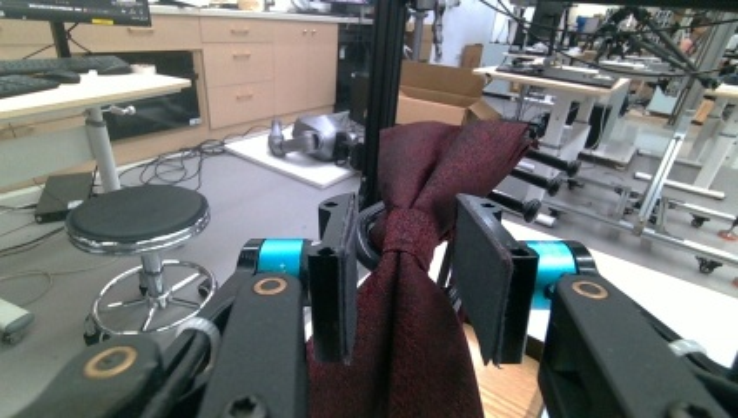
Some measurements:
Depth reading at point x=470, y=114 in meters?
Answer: 1.81 metres.
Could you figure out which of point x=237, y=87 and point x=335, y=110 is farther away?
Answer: Point x=335, y=110.
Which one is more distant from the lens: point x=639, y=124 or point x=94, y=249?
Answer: Point x=639, y=124.
